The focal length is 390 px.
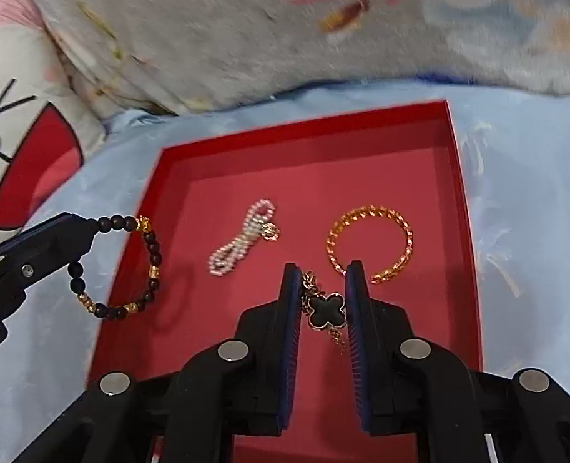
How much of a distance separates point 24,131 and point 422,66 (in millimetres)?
483

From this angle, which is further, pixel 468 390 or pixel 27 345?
pixel 27 345

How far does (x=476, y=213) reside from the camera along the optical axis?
0.784ft

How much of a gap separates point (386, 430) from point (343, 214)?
0.720 ft

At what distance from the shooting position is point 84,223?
0.527 ft

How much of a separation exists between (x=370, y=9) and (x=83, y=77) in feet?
1.528

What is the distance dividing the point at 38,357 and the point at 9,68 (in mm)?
372

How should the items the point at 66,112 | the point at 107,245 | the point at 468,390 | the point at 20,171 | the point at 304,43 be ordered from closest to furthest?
the point at 468,390 → the point at 304,43 → the point at 107,245 → the point at 20,171 → the point at 66,112

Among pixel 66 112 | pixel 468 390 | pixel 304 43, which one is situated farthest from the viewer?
pixel 66 112

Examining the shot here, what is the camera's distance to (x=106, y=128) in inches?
20.43

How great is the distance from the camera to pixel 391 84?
0.332 metres

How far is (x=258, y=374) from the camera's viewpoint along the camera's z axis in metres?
0.082

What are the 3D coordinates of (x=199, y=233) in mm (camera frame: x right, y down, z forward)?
(-73, 3, 324)

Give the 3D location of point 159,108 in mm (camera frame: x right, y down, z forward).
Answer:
(-177, -164, 498)

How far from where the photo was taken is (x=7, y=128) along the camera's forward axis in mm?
402

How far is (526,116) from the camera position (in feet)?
0.827

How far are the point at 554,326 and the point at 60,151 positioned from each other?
55.6 centimetres

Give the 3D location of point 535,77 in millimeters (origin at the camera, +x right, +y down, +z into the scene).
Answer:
(213, -126, 259)

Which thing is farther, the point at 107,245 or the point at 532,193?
the point at 107,245

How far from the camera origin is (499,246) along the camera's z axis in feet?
0.728

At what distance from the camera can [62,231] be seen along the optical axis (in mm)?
150

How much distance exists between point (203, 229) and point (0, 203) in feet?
1.093
